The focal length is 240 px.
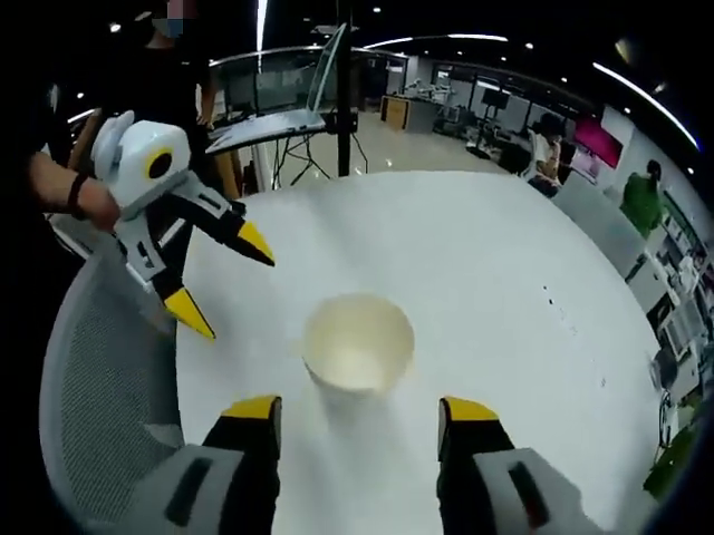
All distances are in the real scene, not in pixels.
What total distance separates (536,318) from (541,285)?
0.10m

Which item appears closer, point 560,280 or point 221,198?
point 221,198

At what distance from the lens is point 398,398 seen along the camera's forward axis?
0.23 metres

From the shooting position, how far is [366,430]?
206 millimetres

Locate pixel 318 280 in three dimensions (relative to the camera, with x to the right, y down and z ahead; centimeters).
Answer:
(-5.6, -1.0, 32.8)

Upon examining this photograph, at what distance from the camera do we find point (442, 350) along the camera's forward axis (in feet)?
0.88

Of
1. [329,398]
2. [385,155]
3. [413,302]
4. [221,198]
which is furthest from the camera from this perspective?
[385,155]

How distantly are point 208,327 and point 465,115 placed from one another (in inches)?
217.62

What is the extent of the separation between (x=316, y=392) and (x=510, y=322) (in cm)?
29.0

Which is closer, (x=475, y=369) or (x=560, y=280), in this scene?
(x=475, y=369)

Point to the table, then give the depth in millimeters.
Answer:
(536, 290), 347 millimeters

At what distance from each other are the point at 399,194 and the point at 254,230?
0.40 meters

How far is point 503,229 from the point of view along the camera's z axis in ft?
1.53

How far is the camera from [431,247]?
39.2cm

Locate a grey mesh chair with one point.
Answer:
(100,379)

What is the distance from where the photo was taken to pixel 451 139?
3.76 metres

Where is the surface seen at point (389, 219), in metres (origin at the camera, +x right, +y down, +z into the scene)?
(0.061, -0.132, 0.439)

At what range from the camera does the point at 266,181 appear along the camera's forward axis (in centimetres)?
169.4

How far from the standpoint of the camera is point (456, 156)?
2968mm
